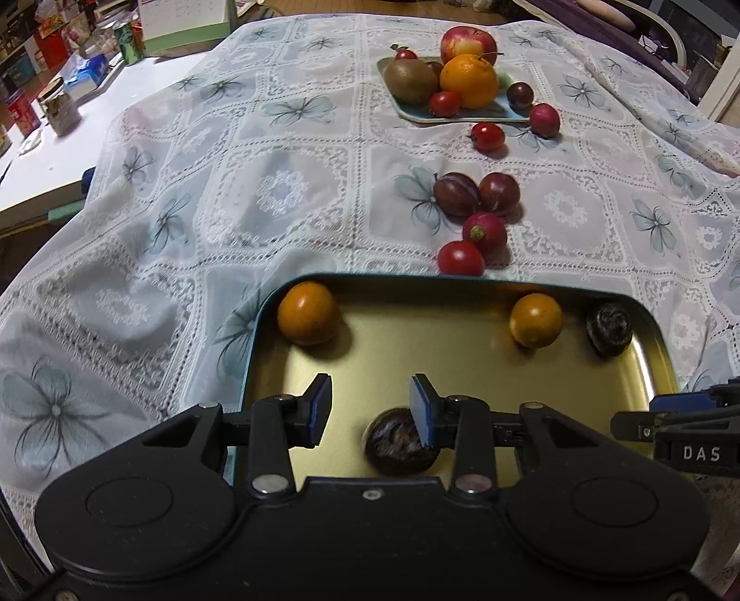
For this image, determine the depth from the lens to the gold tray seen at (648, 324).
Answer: 225 millimetres
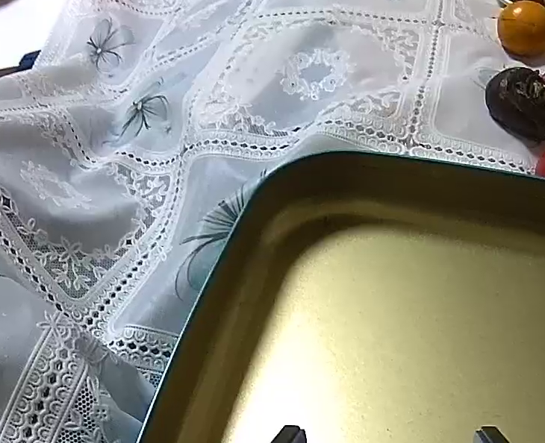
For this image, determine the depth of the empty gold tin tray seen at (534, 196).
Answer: 222 millimetres
